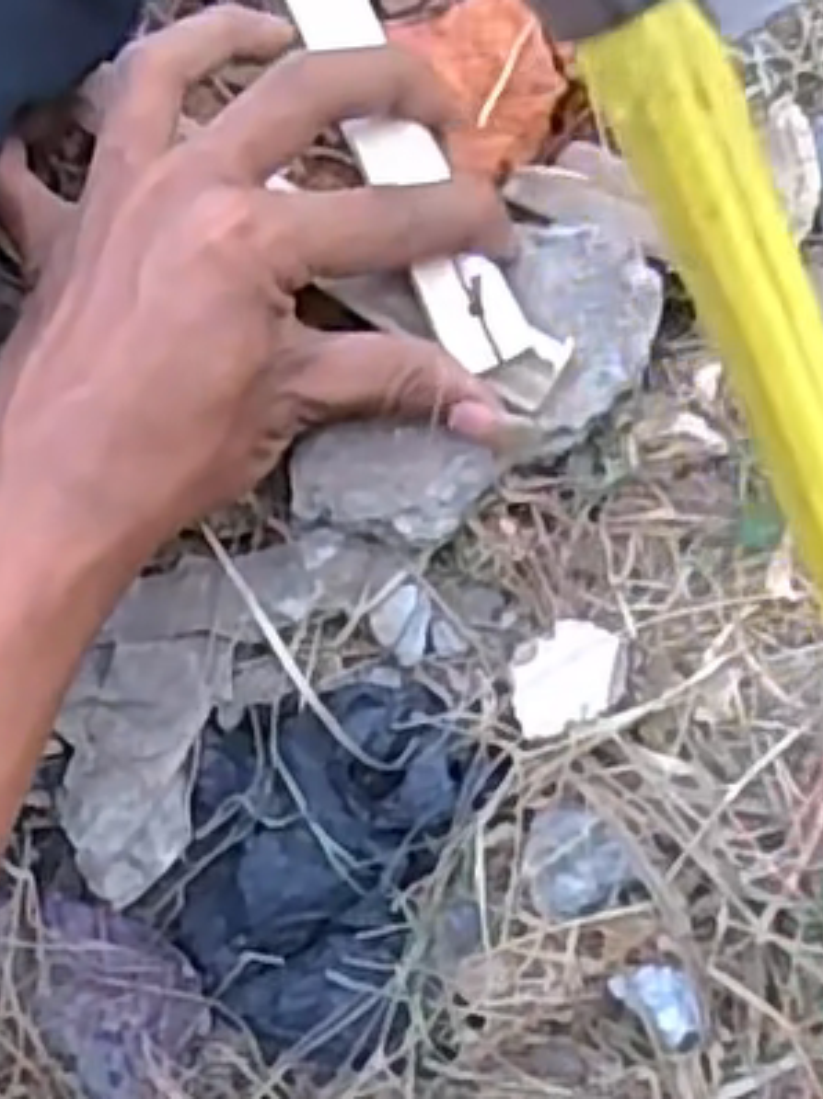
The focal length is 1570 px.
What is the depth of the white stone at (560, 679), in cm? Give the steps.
Edge pixels: (560, 620), (560, 734)
Physical span ≈ 2.9 cm
Apparent span = 734 − 620 = 114 px
Depth = focal length × physical span ÷ apparent span = 1570 × 2.9 ÷ 114 = 39.9 cm
